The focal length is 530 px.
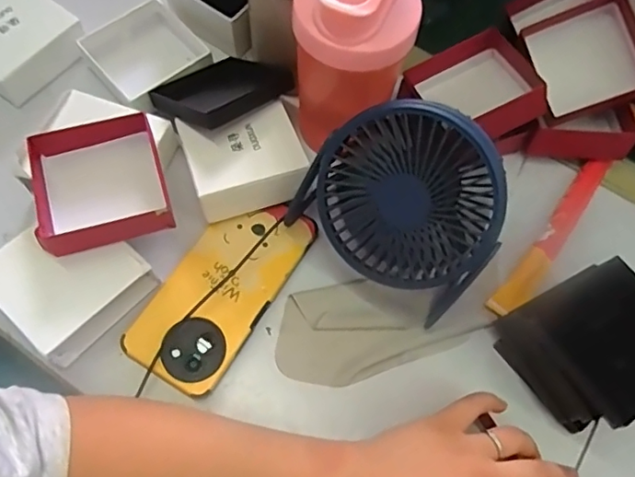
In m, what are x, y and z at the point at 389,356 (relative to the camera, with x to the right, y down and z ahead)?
(0.055, 0.091, 0.409)

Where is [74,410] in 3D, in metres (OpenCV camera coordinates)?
(-0.150, 0.106, 0.327)

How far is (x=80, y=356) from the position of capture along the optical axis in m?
0.40

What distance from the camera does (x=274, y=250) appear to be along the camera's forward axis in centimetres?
42.9

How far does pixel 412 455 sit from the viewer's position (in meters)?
0.32

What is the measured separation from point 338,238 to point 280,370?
109 millimetres

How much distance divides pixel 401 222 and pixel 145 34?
1.124ft

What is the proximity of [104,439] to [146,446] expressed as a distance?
0.03 m

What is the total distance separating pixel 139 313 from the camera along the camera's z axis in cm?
41.2

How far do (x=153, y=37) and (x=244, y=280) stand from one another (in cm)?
28.7

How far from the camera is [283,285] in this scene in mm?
424

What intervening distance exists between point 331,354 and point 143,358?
142mm

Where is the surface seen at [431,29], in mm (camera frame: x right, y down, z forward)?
(121, -223, 566)

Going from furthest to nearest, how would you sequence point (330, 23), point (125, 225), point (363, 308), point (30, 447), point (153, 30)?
point (153, 30)
point (363, 308)
point (125, 225)
point (330, 23)
point (30, 447)

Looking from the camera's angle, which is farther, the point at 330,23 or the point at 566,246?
the point at 566,246

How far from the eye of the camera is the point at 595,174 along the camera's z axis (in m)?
0.48

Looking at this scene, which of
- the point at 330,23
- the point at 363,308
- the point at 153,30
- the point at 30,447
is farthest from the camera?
the point at 153,30

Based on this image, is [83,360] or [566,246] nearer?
[83,360]

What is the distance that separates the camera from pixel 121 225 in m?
0.37

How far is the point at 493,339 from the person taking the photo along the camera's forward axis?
1.375ft

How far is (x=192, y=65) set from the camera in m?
0.49

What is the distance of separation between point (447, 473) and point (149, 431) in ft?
0.59

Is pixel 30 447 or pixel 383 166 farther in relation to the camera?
pixel 383 166
